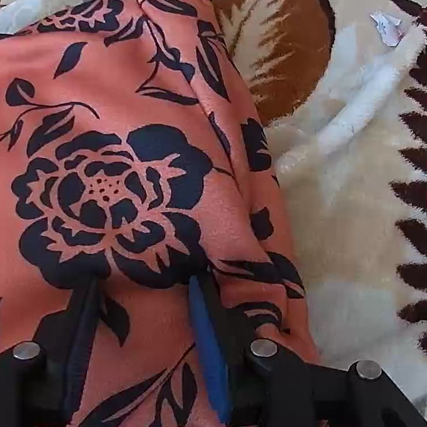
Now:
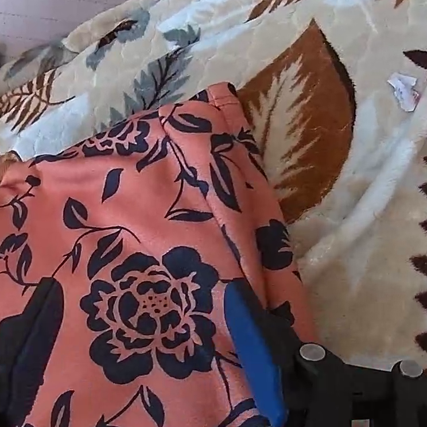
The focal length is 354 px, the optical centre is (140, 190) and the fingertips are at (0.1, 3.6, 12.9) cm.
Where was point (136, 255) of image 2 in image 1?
[90, 133]
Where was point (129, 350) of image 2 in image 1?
[73, 247]
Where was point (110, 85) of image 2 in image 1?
out of view
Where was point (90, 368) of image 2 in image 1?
[22, 268]
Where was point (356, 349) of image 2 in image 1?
[330, 272]
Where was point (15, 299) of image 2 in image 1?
out of view
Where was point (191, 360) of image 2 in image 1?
[169, 270]
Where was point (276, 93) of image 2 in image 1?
[251, 7]
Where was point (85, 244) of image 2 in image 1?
[27, 120]
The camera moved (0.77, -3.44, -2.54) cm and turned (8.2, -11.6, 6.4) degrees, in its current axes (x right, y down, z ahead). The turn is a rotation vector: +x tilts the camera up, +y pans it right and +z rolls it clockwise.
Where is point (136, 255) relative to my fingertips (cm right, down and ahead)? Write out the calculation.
In image 1: (90, 133)
Lens distortion: small
With the camera's turn undone = (90, 133) rotated by (-8.2, 11.6, -6.4) degrees = (159, 186)
Parallax in y = 186 − 255 = -69 px
Pixels from centre = 186 − 190 = -4 px
Depth = (focal length × move down − pixels from centre × move ahead) ÷ parallax = (354 × (-3.44) − (-4) × (-2.54)) ÷ (-69) = (-1217.76 − 10.16) ÷ (-69) = -1227.92 ÷ (-69) = 17.8 cm
Right of the camera = (x − centre x) × depth ÷ focal length = (136 − 140) × 17.8 ÷ 354 = -0.2 cm
Down from the camera = (y − centre y) × depth ÷ focal length = (255 − 190) × 17.8 ÷ 354 = 3.3 cm
Offset = (right, down, depth) − fingertips = (-0.2, 3.3, 17.8) − (0.1, 3.6, 12.9) = (-0.3, -0.3, 4.9) cm
Between the fingers? no
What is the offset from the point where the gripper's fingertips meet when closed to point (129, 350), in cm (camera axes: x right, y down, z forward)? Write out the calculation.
In image 1: (73, 247)
Lens distortion: too large to triangulate
Estimated depth ≈ 15.2 cm
Right of the camera ≈ -0.5 cm
Down from the camera ≈ 7.4 cm
Offset = (right, down, depth) − fingertips = (-0.5, 7.4, 15.2) − (0.1, 3.6, 12.9) = (-0.6, 3.8, 2.3) cm
Between the fingers? no
